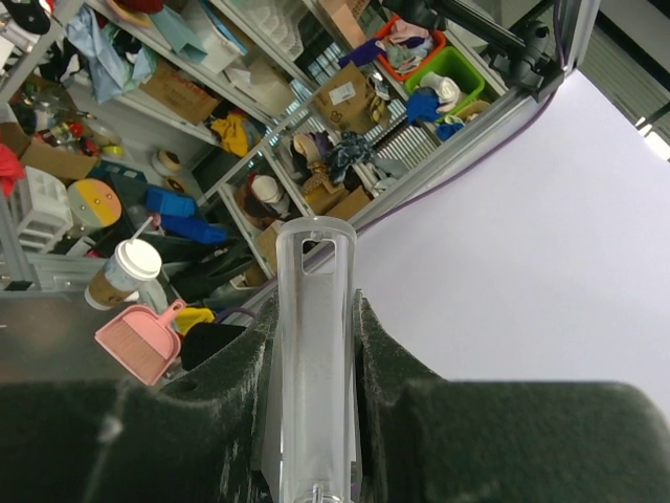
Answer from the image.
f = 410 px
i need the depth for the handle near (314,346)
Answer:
Looks like 4.9 in.
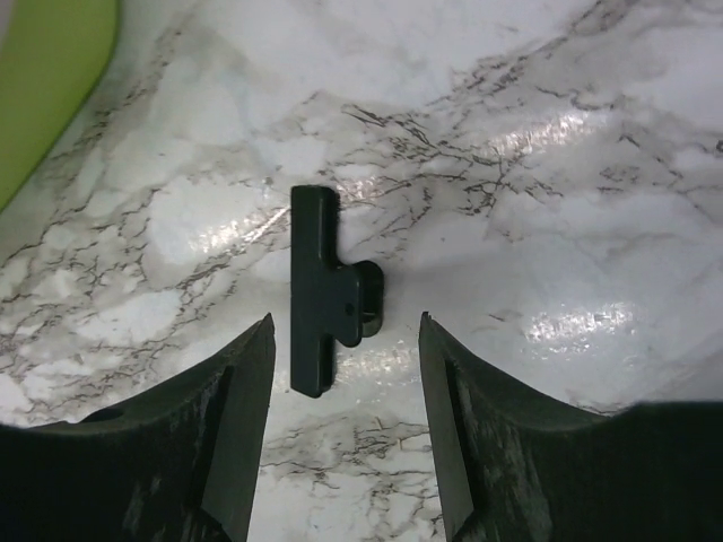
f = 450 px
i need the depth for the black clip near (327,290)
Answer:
Looks like 7.9 in.
